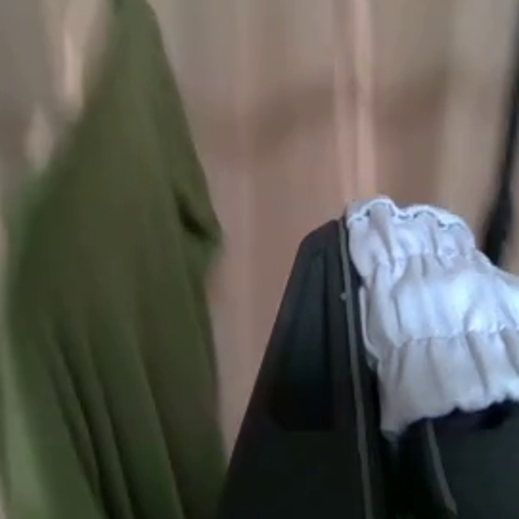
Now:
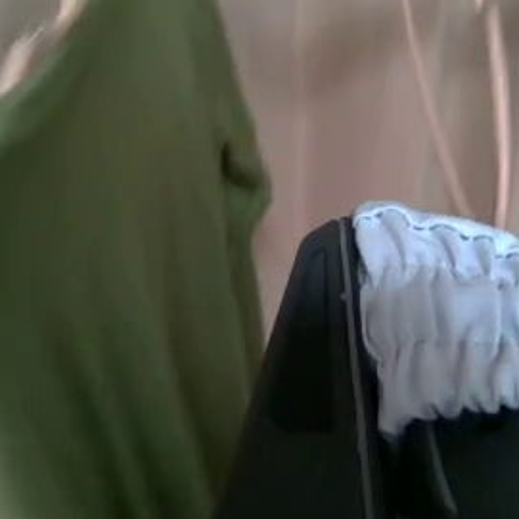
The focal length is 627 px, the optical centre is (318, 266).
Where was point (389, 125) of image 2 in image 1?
[323, 184]
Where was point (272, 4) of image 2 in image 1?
[218, 82]
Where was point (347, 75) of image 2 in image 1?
[284, 142]
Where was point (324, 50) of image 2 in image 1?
[264, 121]
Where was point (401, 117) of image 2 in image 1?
[333, 177]
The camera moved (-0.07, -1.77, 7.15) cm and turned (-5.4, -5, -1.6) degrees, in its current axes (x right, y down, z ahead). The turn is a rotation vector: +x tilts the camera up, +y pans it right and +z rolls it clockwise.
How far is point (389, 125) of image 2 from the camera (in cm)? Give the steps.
Same point in image 1: (323, 184)
Lens distortion: small
Corrected for the turn = (323, 184) rotated by (5.4, 5, 1.6) degrees = (382, 123)
Disparity in x = 382 − 389 = -7 px, too small to triangulate
Estimated depth ≈ 64.3 cm
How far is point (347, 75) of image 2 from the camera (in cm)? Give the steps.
Same point in image 1: (284, 142)
Lens distortion: small
Corrected for the turn = (284, 142) rotated by (5.4, 5, 1.6) degrees = (343, 79)
Disparity in x = 343 − 347 = -4 px, too small to triangulate
Estimated depth ≈ 60.0 cm
